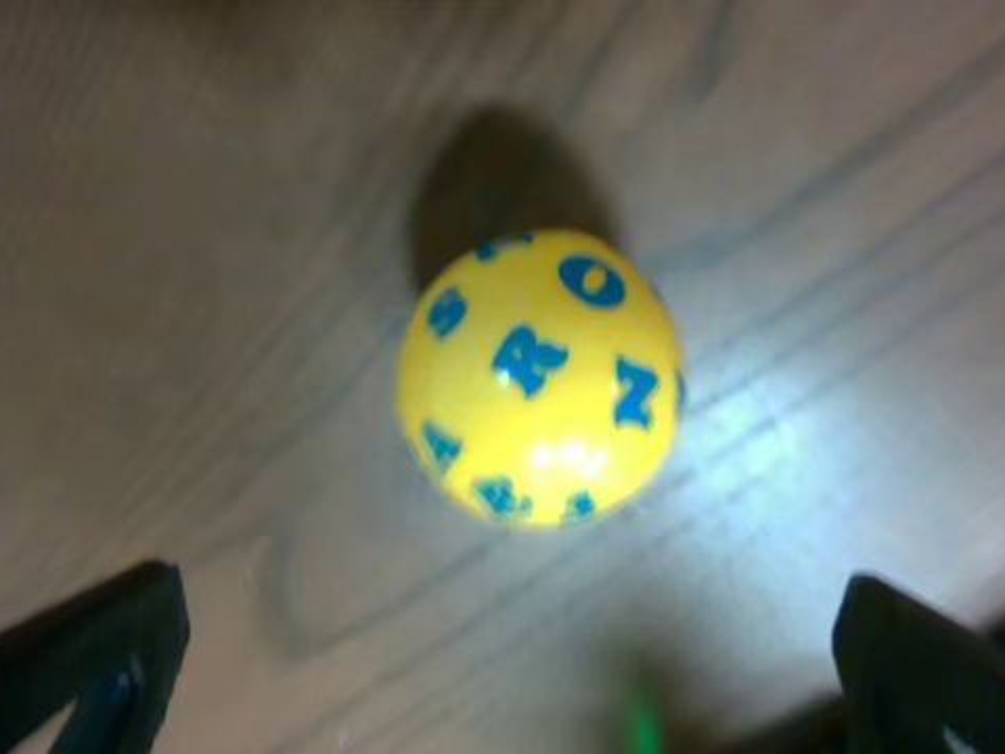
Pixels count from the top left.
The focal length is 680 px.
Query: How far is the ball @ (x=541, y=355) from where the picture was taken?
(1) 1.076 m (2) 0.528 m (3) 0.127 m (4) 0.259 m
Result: 3
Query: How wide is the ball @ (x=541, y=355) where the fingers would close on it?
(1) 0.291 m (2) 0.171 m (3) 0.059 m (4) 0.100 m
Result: 3
